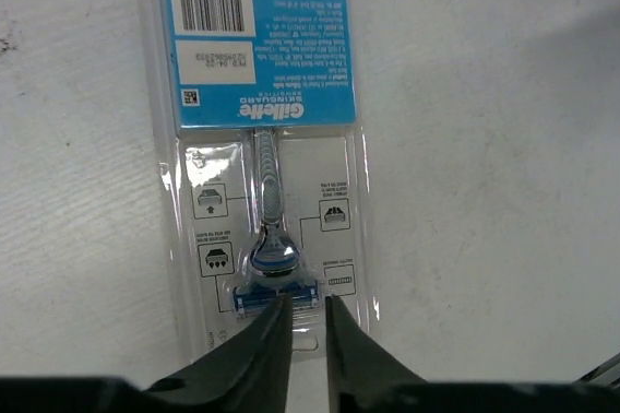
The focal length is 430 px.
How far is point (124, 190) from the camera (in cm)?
19.7
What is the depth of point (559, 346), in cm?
27.1
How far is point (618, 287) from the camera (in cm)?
28.0
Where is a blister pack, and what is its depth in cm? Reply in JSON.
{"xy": [258, 132], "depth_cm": 19.4}
